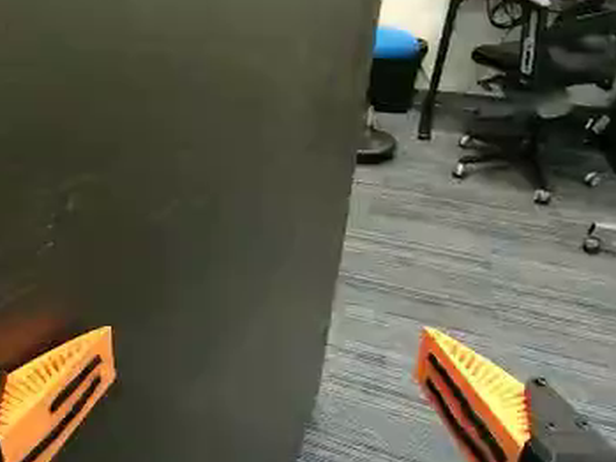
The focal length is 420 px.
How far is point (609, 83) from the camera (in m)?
1.753
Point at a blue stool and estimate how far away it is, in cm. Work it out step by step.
Location: (398, 52)
Endpoints: (381, 161), (403, 30)
Apparent span = sqrt((403 - 381)^2 + (161 - 30)^2) = 133 px
Physical span: about 60.5 cm
Distance from the camera = focal length * physical span / apparent span = 420 * 60.5 / 133 = 191.1 cm
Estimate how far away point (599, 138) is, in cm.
228.8
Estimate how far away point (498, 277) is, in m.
1.472
